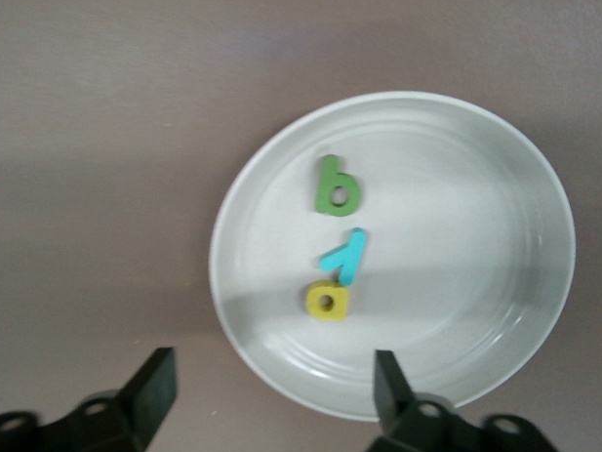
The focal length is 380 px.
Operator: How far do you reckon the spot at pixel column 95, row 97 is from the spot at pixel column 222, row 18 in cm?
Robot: 8.4 cm.
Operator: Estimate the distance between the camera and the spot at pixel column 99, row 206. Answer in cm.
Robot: 23.0 cm.
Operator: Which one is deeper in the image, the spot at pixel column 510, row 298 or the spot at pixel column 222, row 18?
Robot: The spot at pixel column 510, row 298.
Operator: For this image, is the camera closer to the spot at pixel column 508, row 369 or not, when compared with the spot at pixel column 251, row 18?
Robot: No.
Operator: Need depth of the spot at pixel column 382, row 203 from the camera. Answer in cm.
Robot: 21.4 cm.
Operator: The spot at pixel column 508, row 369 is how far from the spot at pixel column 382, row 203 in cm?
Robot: 12.6 cm.
